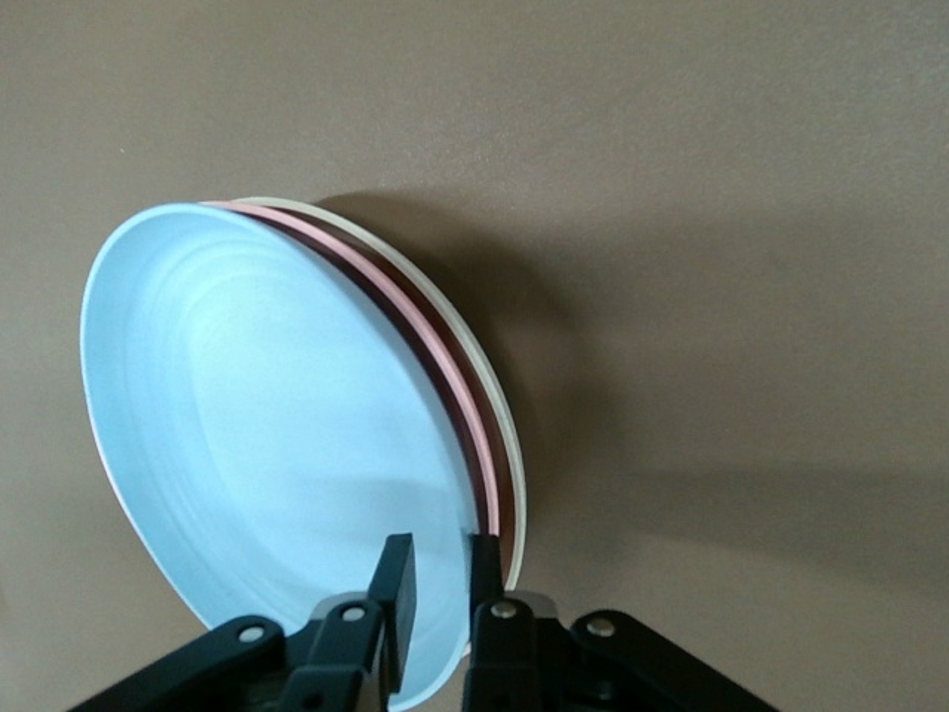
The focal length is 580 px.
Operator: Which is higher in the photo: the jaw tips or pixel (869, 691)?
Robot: The jaw tips.
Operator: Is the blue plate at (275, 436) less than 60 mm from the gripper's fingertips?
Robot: No.
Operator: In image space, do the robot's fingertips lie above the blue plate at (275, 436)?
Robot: No.
